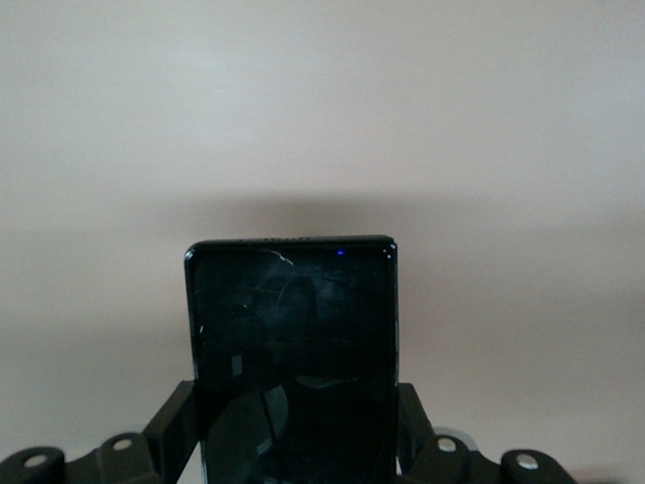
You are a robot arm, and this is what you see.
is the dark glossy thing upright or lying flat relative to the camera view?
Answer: upright
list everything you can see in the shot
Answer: black glossy phone-like slab, two black gripper fingers, pale wall or surface
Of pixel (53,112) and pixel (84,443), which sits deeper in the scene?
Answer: pixel (84,443)
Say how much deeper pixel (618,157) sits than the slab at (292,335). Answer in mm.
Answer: 170 mm
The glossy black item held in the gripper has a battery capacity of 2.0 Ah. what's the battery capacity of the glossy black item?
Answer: 2.0 Ah
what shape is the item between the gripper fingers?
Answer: It's a flat rectangle with rounded corners.
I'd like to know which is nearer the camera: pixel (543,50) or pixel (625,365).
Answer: pixel (543,50)
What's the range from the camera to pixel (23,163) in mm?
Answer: 257 mm
